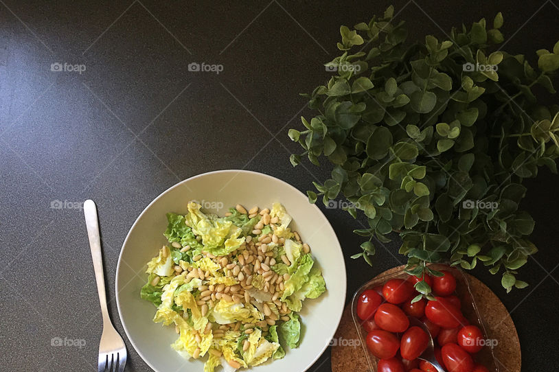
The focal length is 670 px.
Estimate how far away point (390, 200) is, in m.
0.514
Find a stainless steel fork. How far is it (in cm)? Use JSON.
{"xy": [110, 333], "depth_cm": 67.1}
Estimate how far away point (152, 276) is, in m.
0.648
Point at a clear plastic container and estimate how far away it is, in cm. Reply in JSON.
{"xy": [478, 357], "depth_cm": 66.6}
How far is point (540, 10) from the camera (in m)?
0.684
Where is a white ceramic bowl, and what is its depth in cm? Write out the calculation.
Location: (220, 203)
Opposite edges: (135, 349), (321, 213)
Size in pixels = sqrt((321 - 135)^2 + (349 - 213)^2) = 230 px
Physical size: about 22.0 cm
Distance = focal length * physical size / size in pixels = 670 * 22.0 / 230 = 64.1 cm
